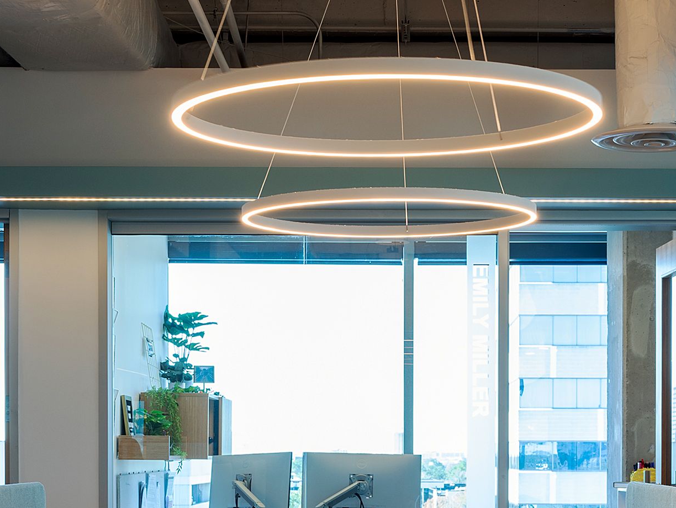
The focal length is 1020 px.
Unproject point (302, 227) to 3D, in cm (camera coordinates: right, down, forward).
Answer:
(-17, -13, 488)

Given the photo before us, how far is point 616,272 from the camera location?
9.27 metres

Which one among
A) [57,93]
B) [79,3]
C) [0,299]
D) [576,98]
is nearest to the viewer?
[576,98]

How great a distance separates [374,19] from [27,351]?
3053 mm

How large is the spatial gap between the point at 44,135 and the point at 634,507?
12.1ft

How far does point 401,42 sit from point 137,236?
2095mm

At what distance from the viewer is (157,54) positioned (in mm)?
5767

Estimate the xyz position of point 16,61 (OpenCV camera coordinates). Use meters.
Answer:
(-1.99, -1.19, 6.33)

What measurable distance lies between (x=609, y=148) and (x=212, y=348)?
9.05ft

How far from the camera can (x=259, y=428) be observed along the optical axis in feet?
21.1

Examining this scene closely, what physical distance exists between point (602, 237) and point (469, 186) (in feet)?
14.2

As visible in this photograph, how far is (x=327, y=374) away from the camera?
21.2 feet

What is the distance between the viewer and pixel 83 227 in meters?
6.34

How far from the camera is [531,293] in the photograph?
1027cm

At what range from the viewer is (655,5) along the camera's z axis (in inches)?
180

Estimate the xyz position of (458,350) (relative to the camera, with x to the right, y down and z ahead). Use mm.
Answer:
(760, 612, 6466)

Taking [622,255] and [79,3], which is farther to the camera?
[622,255]

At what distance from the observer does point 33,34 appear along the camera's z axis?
4854mm

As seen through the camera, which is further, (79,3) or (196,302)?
(196,302)

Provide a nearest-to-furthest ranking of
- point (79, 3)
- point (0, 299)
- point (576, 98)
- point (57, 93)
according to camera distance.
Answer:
point (576, 98), point (79, 3), point (57, 93), point (0, 299)

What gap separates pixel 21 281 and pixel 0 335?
2768 millimetres

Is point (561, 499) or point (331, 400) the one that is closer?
point (331, 400)

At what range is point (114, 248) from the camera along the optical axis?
646cm
